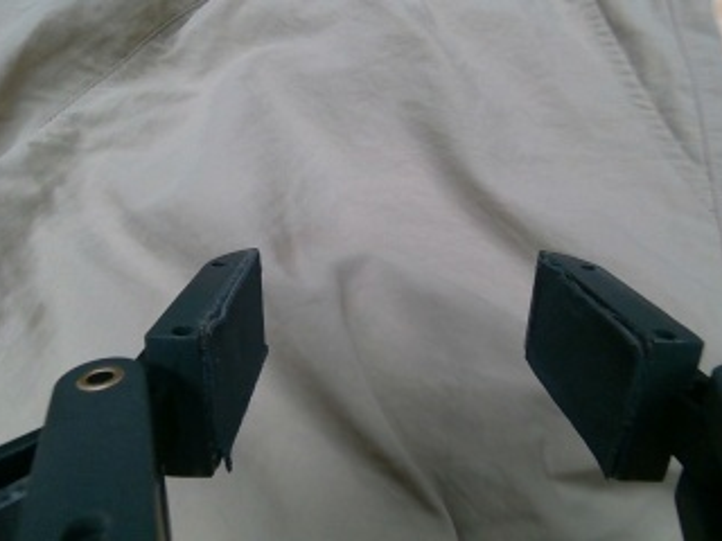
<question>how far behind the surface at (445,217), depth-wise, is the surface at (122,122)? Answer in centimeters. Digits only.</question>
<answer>3.1</answer>
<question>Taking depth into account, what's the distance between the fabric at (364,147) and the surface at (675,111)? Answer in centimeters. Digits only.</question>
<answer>13.0</answer>
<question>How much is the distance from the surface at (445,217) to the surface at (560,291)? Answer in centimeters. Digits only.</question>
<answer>8.8</answer>
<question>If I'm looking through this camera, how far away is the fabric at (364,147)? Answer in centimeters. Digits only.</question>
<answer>19.8</answer>
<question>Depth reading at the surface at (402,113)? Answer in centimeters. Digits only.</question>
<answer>20.8</answer>
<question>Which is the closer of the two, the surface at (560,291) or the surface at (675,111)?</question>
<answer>surface at (560,291)</answer>
